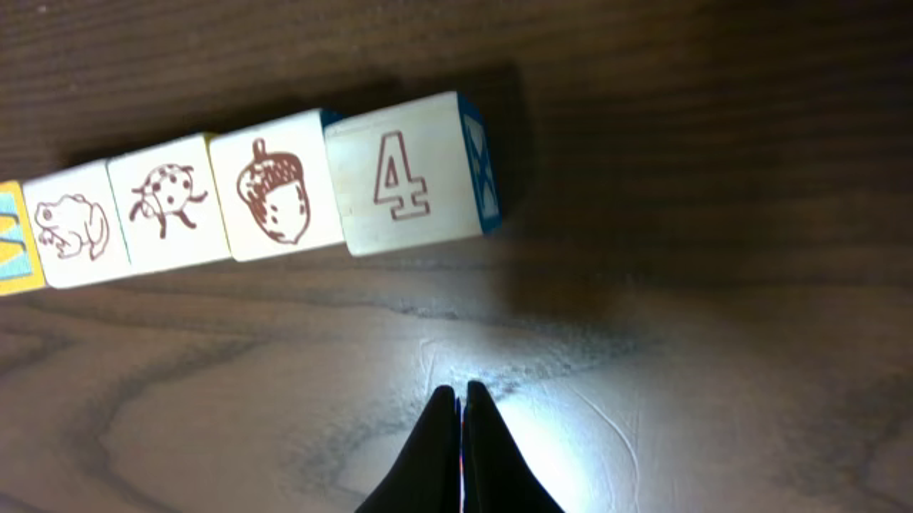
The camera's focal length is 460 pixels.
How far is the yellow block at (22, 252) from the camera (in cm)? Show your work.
Real span ≈ 2.5 cm
Edge pixels: (22, 200), (22, 291)
Span in pixels = 291 - 200 = 91 px
Distance from the camera = focal length * real span / span in pixels = 460 * 2.5 / 91 = 12.6 cm
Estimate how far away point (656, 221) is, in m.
0.114
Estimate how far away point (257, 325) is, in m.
0.146
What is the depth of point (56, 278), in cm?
12.3
